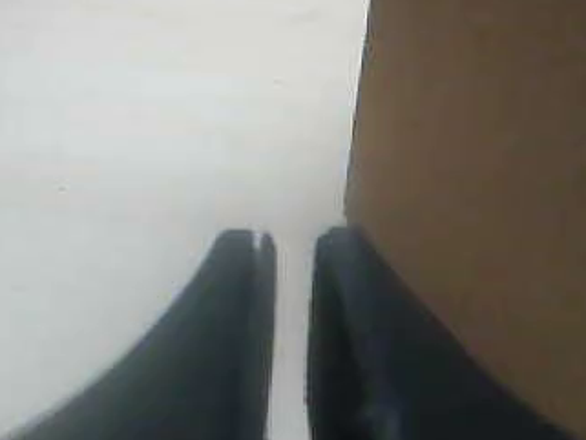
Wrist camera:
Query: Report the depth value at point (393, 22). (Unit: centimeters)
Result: ~32.5 cm.
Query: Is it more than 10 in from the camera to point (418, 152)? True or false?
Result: True.
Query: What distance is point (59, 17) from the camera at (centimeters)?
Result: ~56.1 cm.
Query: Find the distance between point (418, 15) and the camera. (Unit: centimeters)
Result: ~30.5 cm.
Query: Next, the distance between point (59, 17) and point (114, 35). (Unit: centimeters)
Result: ~4.4 cm.
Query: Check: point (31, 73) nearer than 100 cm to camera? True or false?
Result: True.
